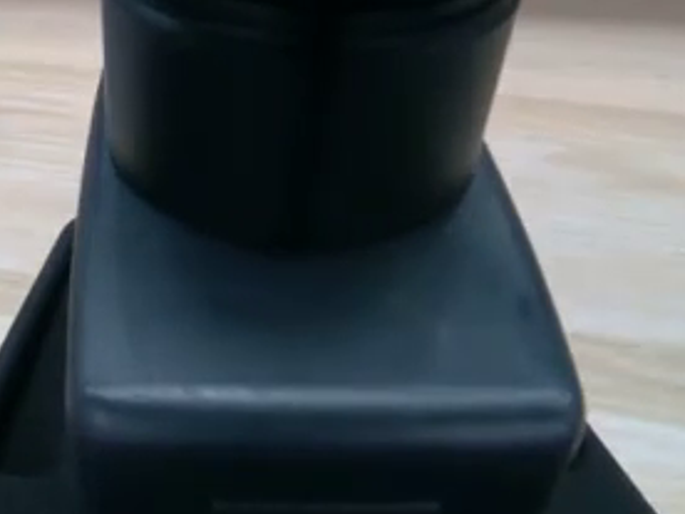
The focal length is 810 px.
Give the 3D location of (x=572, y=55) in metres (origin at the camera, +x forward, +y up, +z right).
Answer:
(0.435, 0.100, 0.111)

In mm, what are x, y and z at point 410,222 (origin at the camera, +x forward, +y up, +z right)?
(74, 3, 6)

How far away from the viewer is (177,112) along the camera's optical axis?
0.07 meters

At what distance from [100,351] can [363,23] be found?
0.03 m

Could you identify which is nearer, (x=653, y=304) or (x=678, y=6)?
(x=653, y=304)

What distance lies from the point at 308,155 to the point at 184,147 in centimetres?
1.0

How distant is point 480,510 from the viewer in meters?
0.07

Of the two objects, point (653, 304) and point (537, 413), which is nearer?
point (537, 413)

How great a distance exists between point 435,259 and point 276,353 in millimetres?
18

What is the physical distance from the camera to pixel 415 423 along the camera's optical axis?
61mm

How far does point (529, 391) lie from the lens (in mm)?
64

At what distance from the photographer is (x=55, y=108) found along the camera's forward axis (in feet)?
1.29

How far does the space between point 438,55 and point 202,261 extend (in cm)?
2.5

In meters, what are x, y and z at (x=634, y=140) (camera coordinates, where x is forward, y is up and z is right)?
(0.380, 0.050, 0.123)

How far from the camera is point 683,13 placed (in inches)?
18.47

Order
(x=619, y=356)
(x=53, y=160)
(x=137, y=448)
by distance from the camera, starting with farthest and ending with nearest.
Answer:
1. (x=53, y=160)
2. (x=619, y=356)
3. (x=137, y=448)

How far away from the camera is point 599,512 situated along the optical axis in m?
0.08

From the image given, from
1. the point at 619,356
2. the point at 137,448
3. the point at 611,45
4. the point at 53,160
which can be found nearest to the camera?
the point at 137,448

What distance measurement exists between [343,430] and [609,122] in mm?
357

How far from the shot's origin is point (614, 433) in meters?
0.27

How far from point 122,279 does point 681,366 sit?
0.845 ft

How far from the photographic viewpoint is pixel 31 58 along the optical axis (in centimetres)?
42.9

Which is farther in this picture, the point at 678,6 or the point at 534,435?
the point at 678,6
